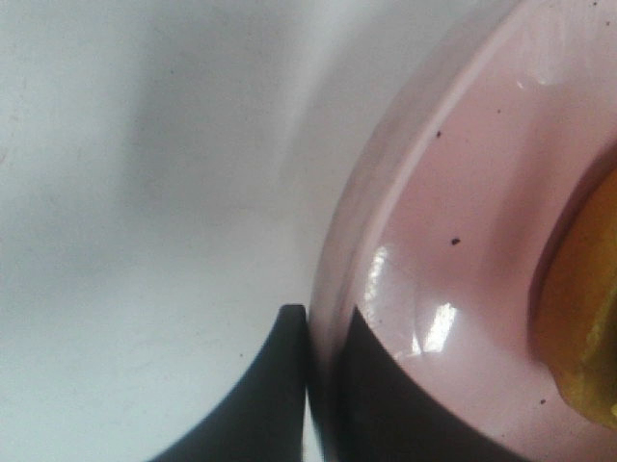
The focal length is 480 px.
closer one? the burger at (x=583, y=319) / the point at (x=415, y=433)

the point at (x=415, y=433)

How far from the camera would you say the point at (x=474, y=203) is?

around 0.134 metres

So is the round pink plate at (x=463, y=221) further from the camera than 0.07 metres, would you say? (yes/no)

yes

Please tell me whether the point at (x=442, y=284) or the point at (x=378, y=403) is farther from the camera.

the point at (x=442, y=284)

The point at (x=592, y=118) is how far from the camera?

around 0.135 metres

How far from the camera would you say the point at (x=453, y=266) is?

around 0.139 metres

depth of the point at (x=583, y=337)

around 0.138 metres

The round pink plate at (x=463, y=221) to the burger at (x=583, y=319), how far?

around 0.045 metres

